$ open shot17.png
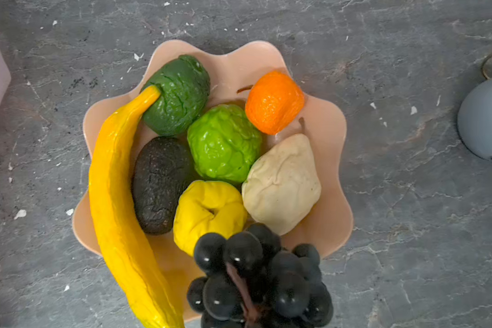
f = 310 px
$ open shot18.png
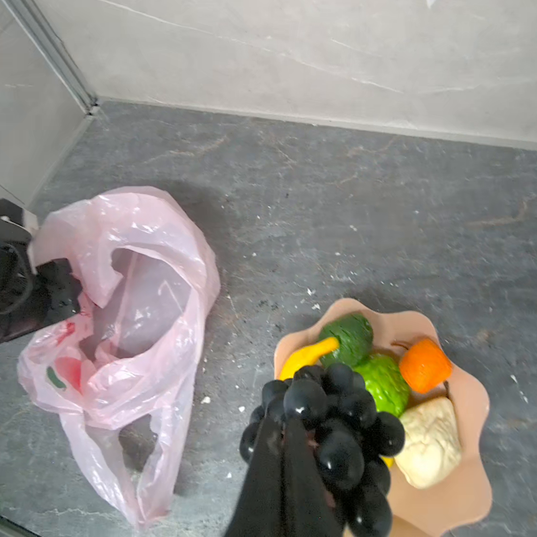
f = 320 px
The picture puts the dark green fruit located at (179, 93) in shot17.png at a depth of 10.7 inches.
